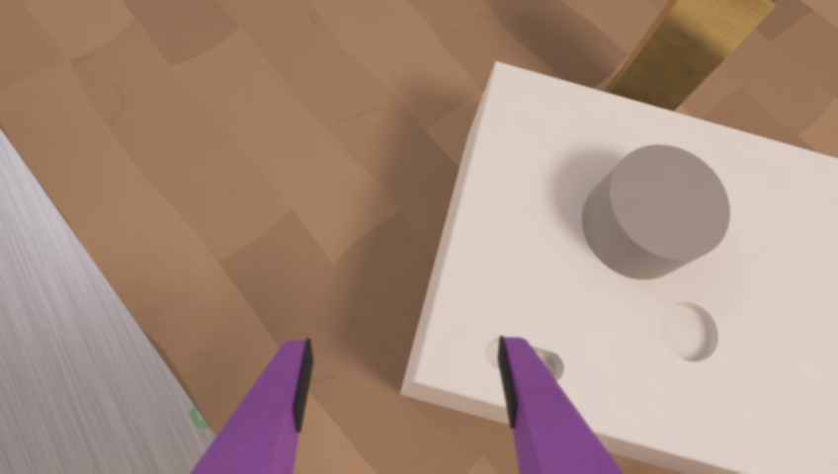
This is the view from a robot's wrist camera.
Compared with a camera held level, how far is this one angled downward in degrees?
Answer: 70
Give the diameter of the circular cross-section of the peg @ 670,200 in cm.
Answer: 3.3
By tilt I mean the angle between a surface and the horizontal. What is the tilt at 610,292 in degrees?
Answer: 0
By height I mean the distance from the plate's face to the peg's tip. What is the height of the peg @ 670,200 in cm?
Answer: 2.0
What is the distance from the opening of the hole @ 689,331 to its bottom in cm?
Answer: 0.4
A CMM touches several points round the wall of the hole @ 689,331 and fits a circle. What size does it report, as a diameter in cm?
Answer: 1.7
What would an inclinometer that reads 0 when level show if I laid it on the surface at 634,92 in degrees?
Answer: 90
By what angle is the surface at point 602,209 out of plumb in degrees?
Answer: 0
